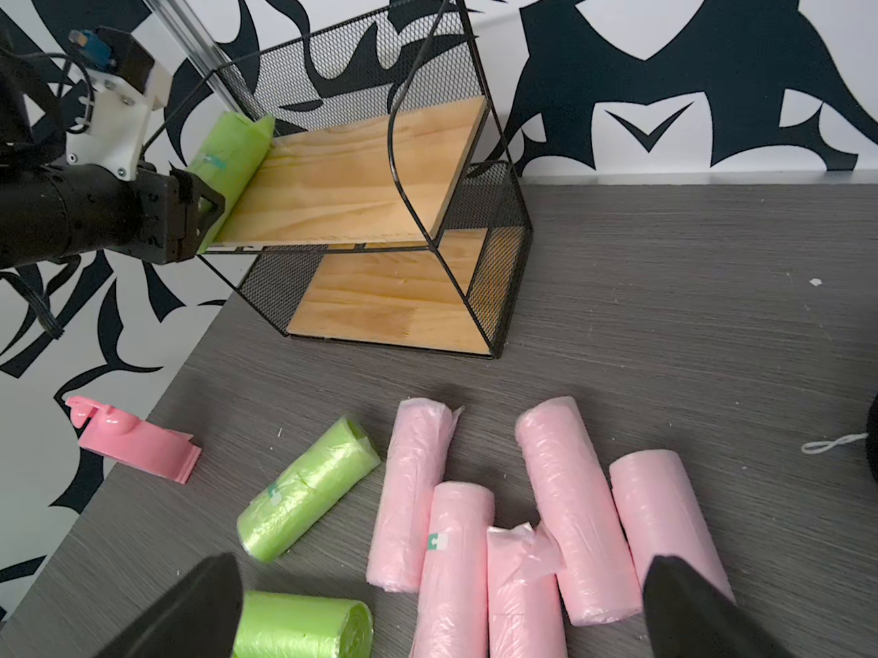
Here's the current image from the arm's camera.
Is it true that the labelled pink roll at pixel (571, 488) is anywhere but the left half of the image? yes
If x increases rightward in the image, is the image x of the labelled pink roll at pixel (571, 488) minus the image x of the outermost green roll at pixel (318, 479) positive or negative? positive
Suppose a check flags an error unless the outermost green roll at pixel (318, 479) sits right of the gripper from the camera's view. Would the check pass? no
